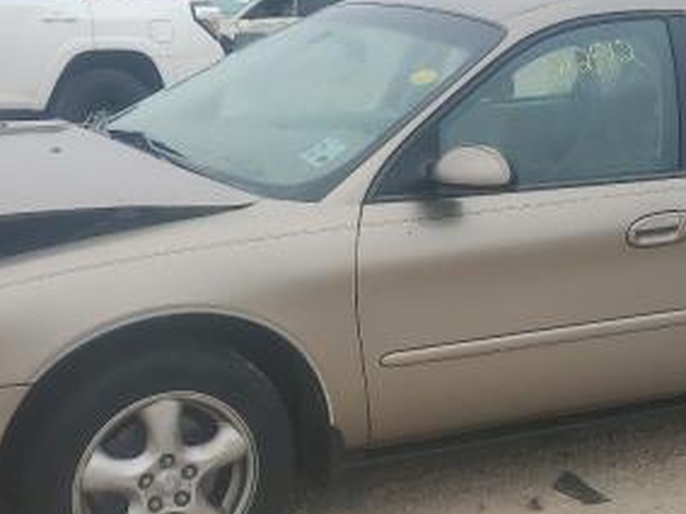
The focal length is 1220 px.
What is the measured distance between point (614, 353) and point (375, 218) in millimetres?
913

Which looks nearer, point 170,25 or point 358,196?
point 358,196

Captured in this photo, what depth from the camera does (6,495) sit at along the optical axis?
9.99ft

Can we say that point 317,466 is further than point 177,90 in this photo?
No

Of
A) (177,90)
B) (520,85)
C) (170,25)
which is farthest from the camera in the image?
(170,25)

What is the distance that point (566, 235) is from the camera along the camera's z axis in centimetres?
346

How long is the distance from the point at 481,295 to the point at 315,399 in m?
0.55

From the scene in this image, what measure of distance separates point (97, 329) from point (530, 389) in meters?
1.31

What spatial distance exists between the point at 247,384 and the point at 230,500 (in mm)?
330

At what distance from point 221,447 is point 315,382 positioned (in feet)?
1.00

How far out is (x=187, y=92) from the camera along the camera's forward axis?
4.20 metres

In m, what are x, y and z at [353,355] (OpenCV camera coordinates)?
(0.03, 0.26, 3.21)

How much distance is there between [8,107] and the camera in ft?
28.9

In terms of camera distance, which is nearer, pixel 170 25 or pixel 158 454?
pixel 158 454

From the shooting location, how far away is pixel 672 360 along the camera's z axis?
3725 mm

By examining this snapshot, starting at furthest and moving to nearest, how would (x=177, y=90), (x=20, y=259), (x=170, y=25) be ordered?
(x=170, y=25)
(x=177, y=90)
(x=20, y=259)

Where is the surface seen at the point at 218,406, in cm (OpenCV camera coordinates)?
(-31, 38, 305)

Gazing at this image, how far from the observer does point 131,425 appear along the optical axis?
2999 mm

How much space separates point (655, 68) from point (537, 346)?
3.22ft

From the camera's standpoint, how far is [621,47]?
12.3 ft

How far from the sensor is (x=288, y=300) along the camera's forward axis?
10.1ft

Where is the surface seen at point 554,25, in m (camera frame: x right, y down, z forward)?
(0.63, -0.69, 3.64)

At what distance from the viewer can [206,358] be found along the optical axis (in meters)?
3.02
